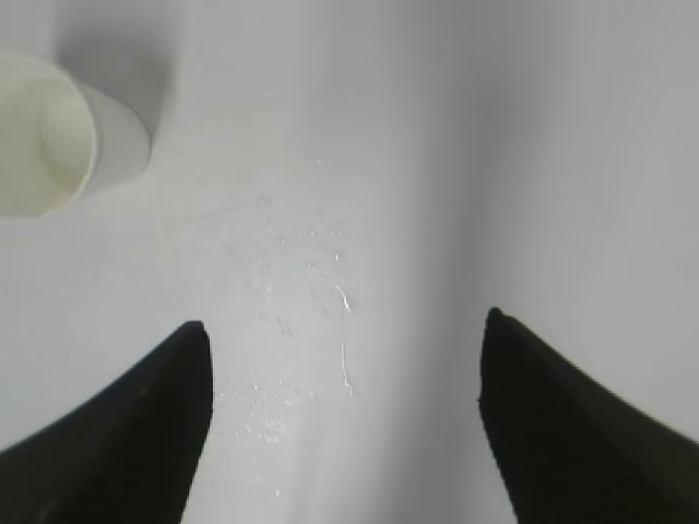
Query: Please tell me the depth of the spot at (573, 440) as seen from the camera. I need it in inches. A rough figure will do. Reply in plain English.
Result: The spot at (573, 440) is at a depth of 3in.
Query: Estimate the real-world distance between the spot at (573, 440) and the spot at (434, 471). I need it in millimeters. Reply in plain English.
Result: The distance of the spot at (573, 440) from the spot at (434, 471) is about 289mm.
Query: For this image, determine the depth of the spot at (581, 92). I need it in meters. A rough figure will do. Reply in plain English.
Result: The spot at (581, 92) sits 0.31m from the camera.
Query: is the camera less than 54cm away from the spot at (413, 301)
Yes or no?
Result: yes
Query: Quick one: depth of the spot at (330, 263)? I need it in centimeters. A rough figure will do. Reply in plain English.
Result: In camera coordinates, the spot at (330, 263) has a depth of 33cm.
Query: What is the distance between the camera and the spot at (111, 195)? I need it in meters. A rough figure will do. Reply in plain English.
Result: The spot at (111, 195) appears at a camera distance of 0.32m.
